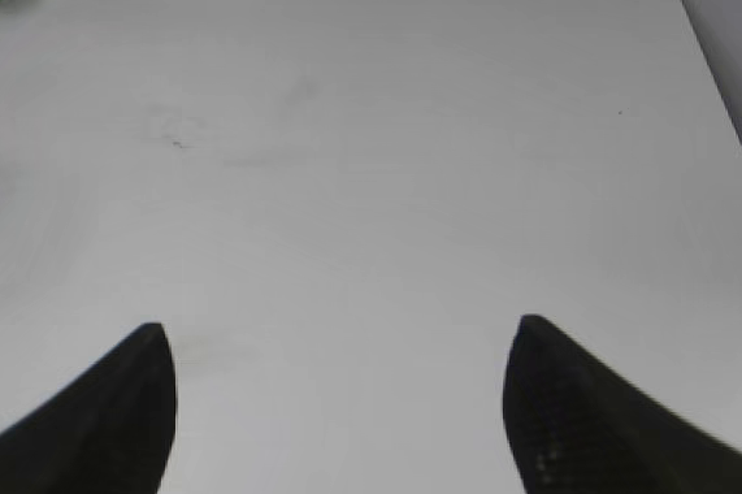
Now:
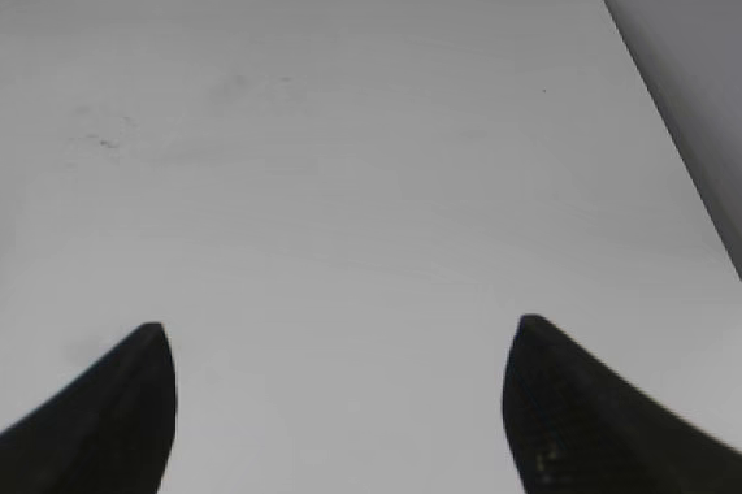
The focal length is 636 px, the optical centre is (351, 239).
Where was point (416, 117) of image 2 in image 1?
[483, 132]
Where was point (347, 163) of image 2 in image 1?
[411, 176]
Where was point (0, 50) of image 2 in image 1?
[83, 45]
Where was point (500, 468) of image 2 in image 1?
out of view
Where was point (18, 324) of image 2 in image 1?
[89, 317]
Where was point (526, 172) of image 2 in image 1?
[595, 196]
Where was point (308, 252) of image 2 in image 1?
[367, 265]
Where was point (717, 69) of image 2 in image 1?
out of view
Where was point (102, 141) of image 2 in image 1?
[174, 141]
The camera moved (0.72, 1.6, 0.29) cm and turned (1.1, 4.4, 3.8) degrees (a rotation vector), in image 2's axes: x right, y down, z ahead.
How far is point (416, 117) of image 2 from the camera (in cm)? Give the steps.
In image 1: (483, 132)
Lens distortion: small
Corrected for the turn = (483, 132) rotated by (-1.1, -4.4, -3.8) degrees = (426, 139)
Parallax in y = 139 - 117 = 22 px
Pixels from centre = 139 - 239 = -100 px
Depth = (focal length * move down - pixels from centre * move ahead) / parallax = (636 * 1.6 - (-100) * 0.29) / 22 = (1017.6 - (-29)) / 22 = 1046.6 / 22 = 47.6 cm
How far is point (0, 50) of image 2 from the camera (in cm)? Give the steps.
In image 1: (83, 45)
Lens distortion: small
Corrected for the turn = (83, 45) rotated by (-1.1, -4.4, -3.8) degrees = (13, 72)
Parallax in y = 72 - 50 = 22 px
Pixels from centre = 72 - 239 = -167 px
Depth = (focal length * move down - pixels from centre * move ahead) / parallax = (636 * 1.6 - (-167) * 0.29) / 22 = (1017.6 - (-48.43)) / 22 = 1066.03 / 22 = 48.5 cm
